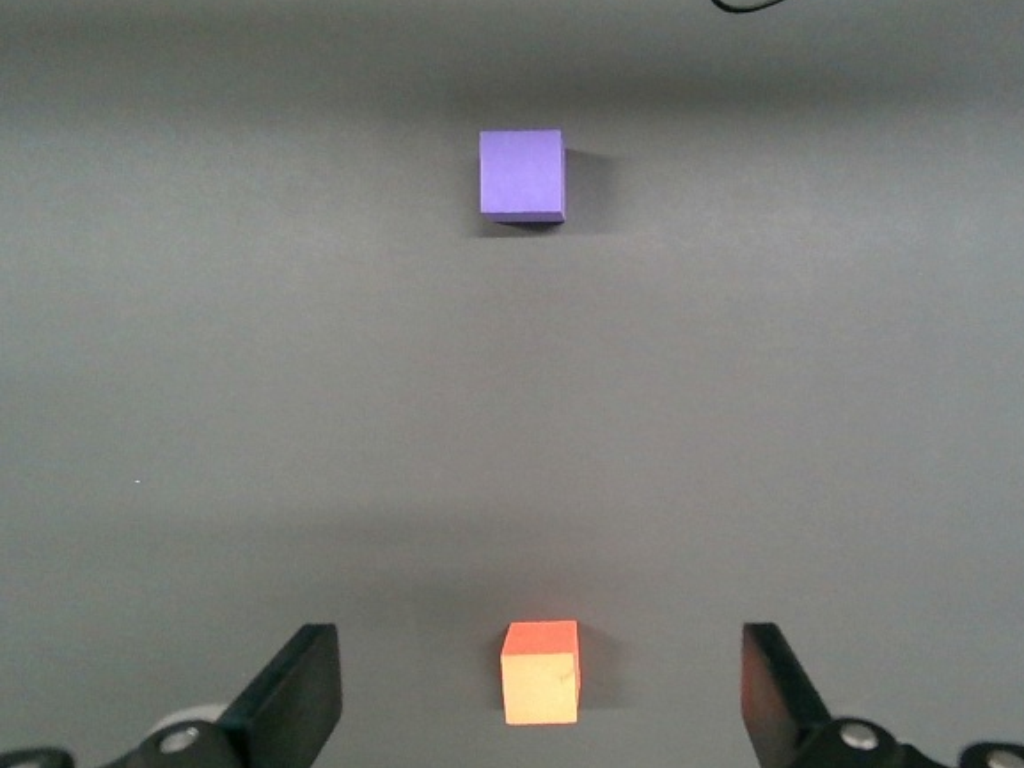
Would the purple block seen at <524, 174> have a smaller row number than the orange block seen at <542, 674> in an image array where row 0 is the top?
yes
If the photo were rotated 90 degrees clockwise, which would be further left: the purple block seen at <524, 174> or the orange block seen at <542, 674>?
the orange block
